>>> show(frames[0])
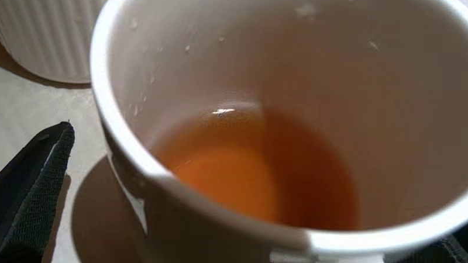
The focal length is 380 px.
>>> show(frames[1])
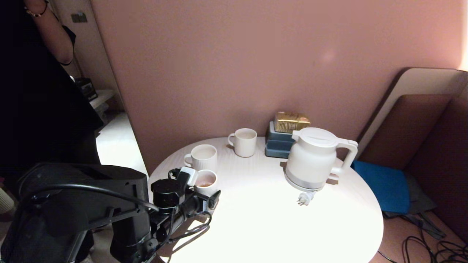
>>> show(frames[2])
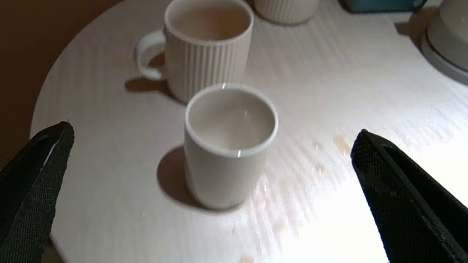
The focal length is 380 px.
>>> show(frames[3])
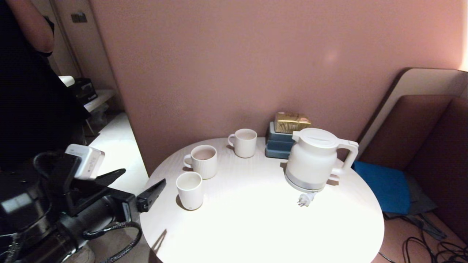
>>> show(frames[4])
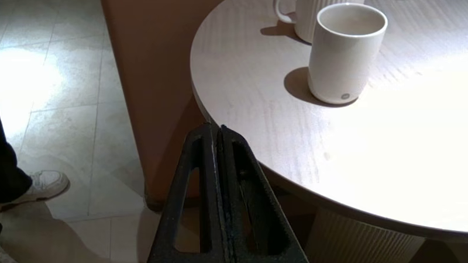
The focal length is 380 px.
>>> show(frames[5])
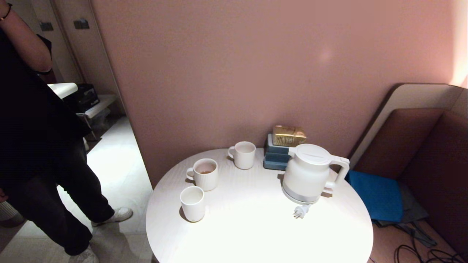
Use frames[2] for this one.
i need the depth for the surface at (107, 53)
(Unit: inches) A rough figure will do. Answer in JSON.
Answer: {"result_in": 19}
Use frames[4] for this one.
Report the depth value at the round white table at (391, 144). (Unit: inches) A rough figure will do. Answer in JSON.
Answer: {"result_in": 18}
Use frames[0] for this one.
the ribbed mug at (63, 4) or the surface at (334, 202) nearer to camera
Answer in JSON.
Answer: {"result": "surface at (334, 202)"}
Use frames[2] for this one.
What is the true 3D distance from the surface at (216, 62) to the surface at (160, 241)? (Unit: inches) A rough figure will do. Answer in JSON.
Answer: {"result_in": 7}
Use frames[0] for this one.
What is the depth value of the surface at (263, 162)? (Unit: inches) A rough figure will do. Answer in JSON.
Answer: {"result_in": 5}
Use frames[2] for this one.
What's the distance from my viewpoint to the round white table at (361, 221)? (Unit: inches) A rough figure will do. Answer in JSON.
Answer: {"result_in": 15}
